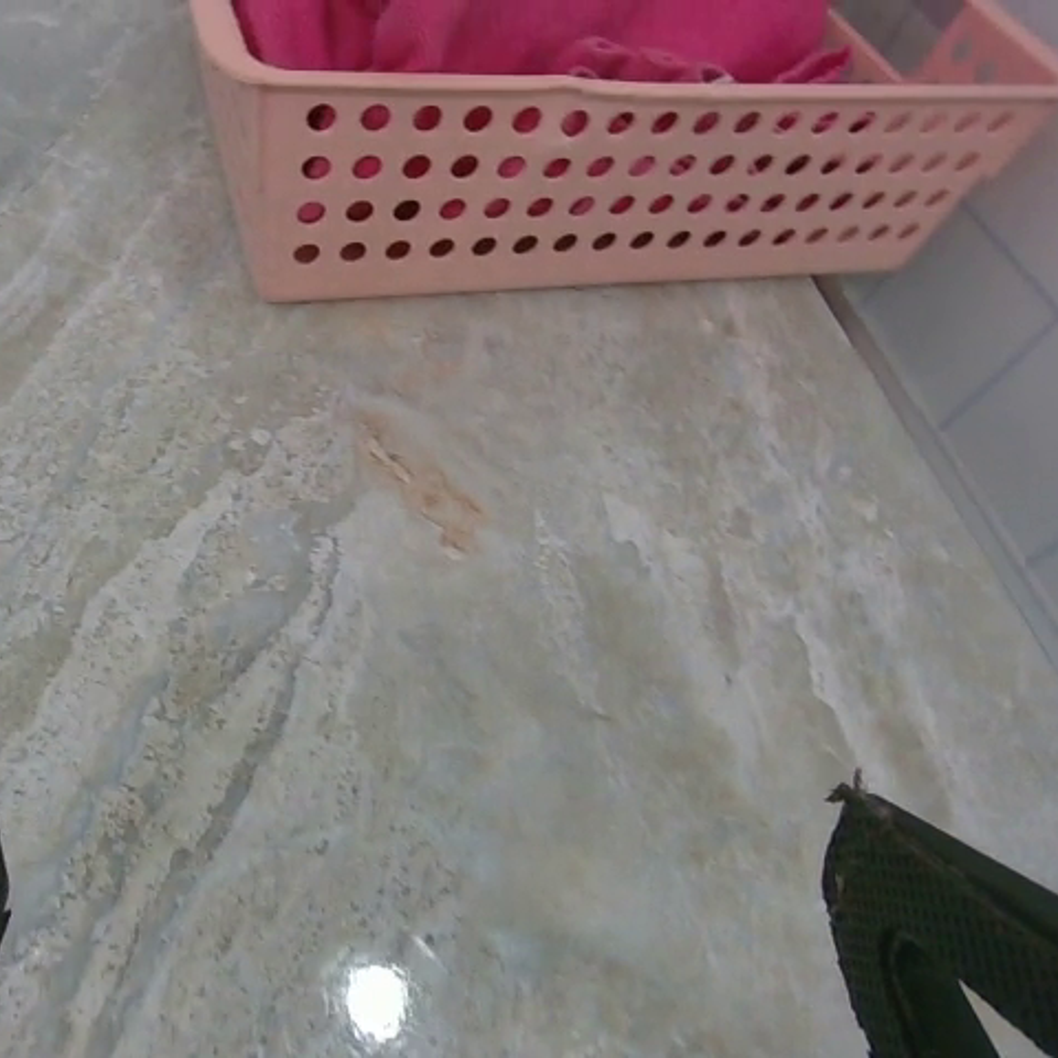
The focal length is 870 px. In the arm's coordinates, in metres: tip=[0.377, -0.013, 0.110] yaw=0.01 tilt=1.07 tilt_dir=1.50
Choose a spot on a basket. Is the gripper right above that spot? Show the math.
Basket: pixel (378, 186)
Spot straight below the gripper: (339, 982)
Offset right in the image ≈ -0.001 m
Offset up in the image ≈ 0.204 m
Image right, in the arm's axes = (cos(yaw), sin(yaw)) = (cos(0.01), sin(0.01)) = (1.000, 0.010)
Image up, in the arm's axes = (-sin(yaw), cos(yaw)) = (-0.010, 1.000)
Move = offset right · image right + offset up · image up = -0.001 · (1.000, 0.010) + 0.204 · (-0.010, 1.000) = (-0.003, 0.204) m
New position = tip + move = (0.377, -0.013) + (-0.003, 0.204) = (0.374, 0.191) m
Distance to move = √((-0.003)² + 0.204²) = 0.204 m
Lined up (within 0.02 m)? 0.204 ≥ 0.02, so no
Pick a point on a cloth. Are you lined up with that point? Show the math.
Cloth: pixel (759, 42)
Spot straight below the gripper: (339, 982)
Offset right in the image ≈ 0.156 m
Offset up in the image ≈ 0.343 m
Image right, in the arm's axes = (cos(yaw), sin(yaw)) = (cos(0.01), sin(0.01)) = (1.000, 0.010)
Image up, in the arm's axes = (-sin(yaw), cos(yaw)) = (-0.010, 1.000)
Move = offset right · image right + offset up · image up = 0.156 · (1.000, 0.010) + 0.343 · (-0.010, 1.000) = (0.153, 0.345) m
New position = tip + move = (0.377, -0.013) + (0.153, 0.345) = (0.530, 0.332) m
Distance to move = √(0.153² + 0.345²) = 0.377 m
Lined up (within 0.02 m)? 0.377 ≥ 0.02, so no
